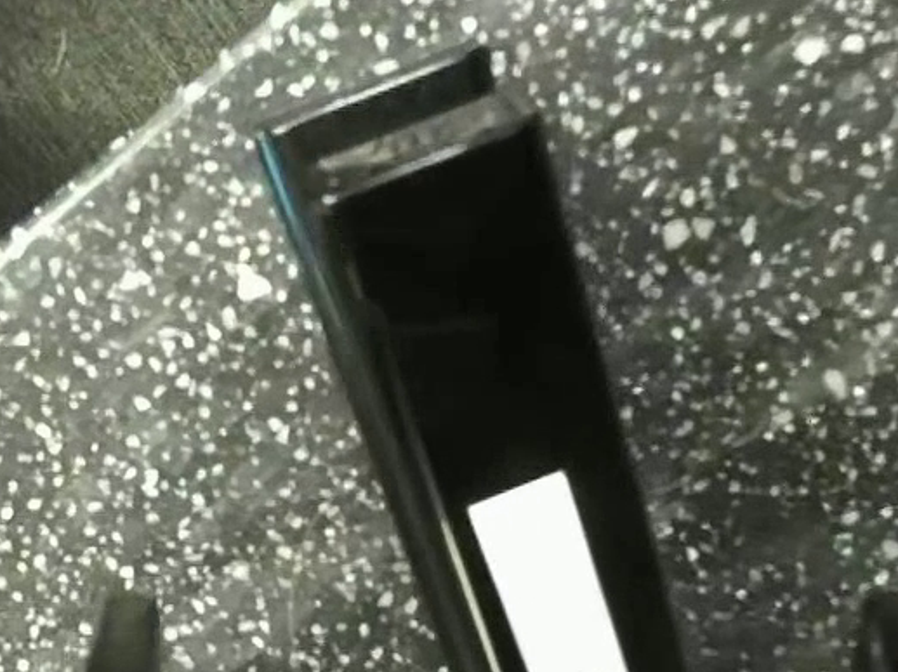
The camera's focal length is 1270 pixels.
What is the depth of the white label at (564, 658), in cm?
17.8
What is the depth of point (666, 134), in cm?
19.9
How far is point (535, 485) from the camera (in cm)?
16.7
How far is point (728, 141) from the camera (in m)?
0.199
